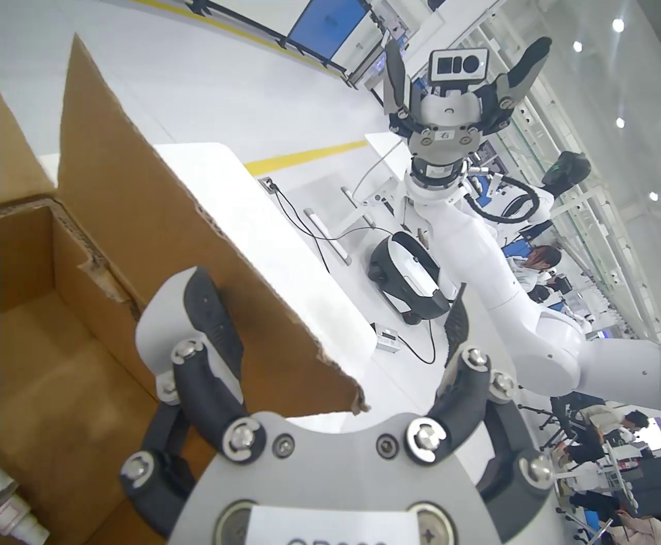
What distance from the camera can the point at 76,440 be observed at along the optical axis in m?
0.21

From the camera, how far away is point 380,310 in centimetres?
177.7

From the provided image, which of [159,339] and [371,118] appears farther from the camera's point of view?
[371,118]

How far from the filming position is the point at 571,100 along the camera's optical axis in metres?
4.07

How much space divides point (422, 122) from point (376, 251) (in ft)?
5.34

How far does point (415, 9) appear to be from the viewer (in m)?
4.06

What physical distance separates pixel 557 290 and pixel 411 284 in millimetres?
4016

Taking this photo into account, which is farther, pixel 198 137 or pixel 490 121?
pixel 198 137

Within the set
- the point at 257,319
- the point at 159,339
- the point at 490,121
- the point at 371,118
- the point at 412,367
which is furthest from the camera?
the point at 371,118

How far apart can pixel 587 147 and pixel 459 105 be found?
6513 mm

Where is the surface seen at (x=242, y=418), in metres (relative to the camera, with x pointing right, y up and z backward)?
(-0.024, -0.038, -0.063)

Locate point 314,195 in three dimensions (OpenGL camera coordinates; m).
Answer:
(-0.150, 0.601, -1.903)

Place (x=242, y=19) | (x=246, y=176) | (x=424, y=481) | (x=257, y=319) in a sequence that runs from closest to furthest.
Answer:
(x=424, y=481) < (x=257, y=319) < (x=246, y=176) < (x=242, y=19)

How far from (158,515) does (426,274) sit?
6.116 feet

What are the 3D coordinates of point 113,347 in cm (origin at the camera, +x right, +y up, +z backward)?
(-22.6, -7.7, -24.1)

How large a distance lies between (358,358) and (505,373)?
18.98 inches

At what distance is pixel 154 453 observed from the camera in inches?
2.60

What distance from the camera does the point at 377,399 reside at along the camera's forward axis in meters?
1.39

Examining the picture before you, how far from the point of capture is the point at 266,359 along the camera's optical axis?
12.9 cm

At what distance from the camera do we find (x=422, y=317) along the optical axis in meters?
1.82

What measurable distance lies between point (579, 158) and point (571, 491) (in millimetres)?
3835

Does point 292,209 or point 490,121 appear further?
point 292,209

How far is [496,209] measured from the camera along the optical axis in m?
1.49
